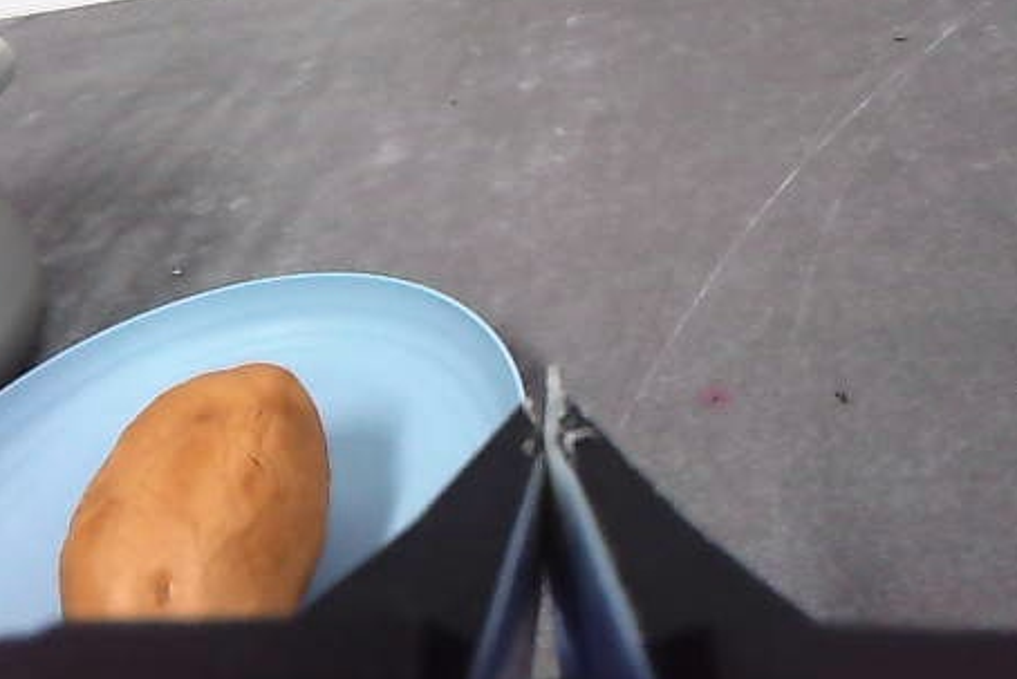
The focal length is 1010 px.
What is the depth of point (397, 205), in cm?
45.1
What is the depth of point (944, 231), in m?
0.35
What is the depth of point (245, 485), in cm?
24.6
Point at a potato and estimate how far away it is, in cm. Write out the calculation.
Pixel: (200, 521)
Endpoints: (86, 493), (328, 489)
Span in the image = sqrt((328 - 86)**2 + (493 - 489)**2) = 242 px
Actual span ~ 5.8 cm
Distance = focal length * actual span / span in the image = 1010 * 5.8 / 242 = 24.2 cm
